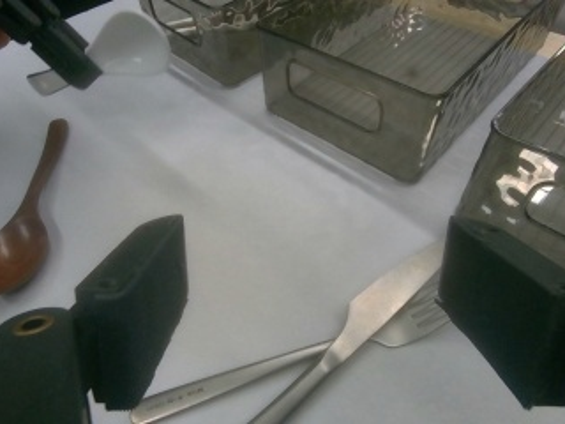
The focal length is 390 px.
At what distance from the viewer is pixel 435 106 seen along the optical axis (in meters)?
0.23

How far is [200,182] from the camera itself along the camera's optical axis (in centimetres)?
29.3

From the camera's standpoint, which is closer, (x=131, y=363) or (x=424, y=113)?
(x=131, y=363)

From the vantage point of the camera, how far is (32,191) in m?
0.29

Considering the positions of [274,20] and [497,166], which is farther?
[274,20]

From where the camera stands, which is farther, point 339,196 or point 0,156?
point 0,156

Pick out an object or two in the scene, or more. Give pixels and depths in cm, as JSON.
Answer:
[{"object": "metal fork", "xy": [405, 331], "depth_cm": 21.2}]

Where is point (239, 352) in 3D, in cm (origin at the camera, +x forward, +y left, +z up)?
(21.1, 2.4, -7.8)

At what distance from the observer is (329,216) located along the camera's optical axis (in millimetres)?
268

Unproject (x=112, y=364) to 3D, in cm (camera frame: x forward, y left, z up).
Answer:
(6.9, 3.1, -2.8)

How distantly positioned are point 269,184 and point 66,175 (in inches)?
6.49

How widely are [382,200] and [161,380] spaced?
18.2cm

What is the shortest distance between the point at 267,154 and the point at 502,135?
0.17 meters

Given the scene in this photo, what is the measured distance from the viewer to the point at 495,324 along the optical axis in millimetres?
80

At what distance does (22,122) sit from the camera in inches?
13.82

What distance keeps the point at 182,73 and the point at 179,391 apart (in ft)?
1.00

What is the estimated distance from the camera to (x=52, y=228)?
272 mm

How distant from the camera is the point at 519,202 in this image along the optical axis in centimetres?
21.6
